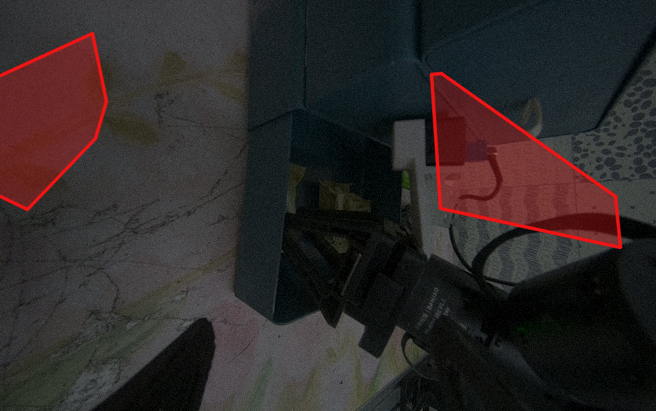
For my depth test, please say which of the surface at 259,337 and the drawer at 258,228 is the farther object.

the surface at 259,337

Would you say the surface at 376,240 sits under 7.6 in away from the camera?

yes

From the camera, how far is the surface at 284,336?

9.1 in

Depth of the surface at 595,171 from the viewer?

22.2 in

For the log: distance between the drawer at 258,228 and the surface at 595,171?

32.3 in

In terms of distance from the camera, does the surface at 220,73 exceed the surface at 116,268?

yes

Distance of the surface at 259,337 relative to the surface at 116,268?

4.9 in

